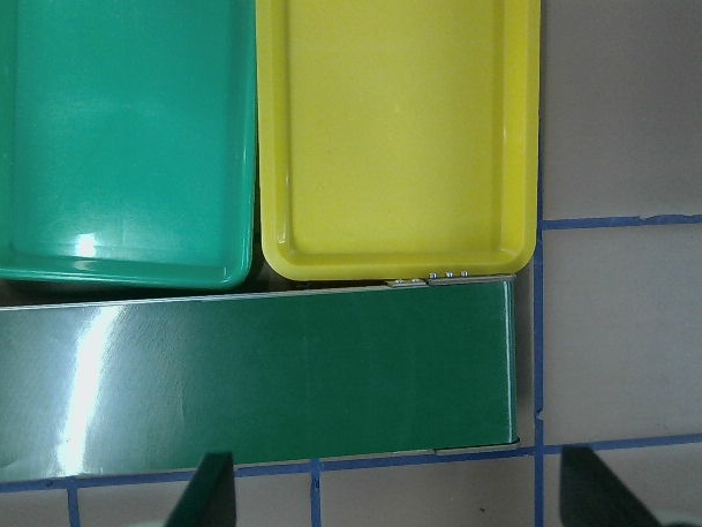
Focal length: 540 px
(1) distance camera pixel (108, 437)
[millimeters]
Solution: 466 mm
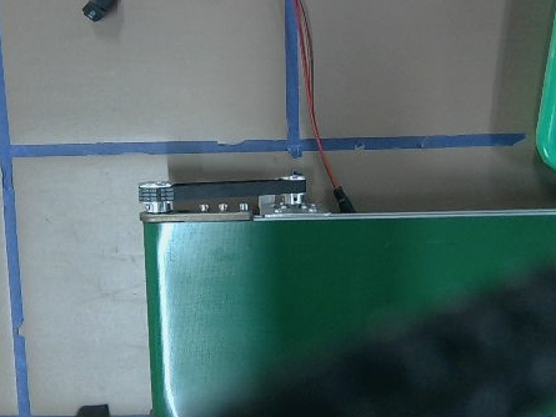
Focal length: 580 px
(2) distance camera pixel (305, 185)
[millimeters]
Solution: 441 mm
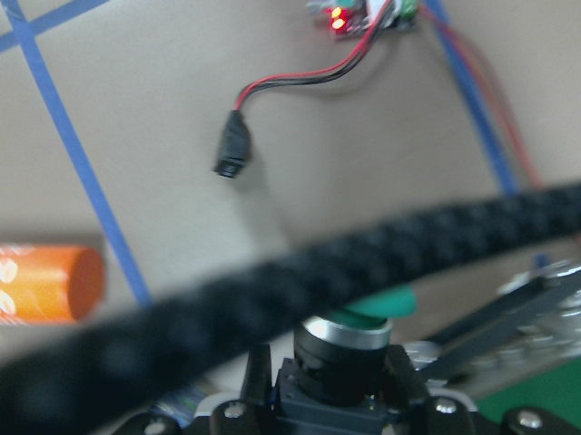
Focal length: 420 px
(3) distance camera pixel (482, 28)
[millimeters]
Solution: 259 mm
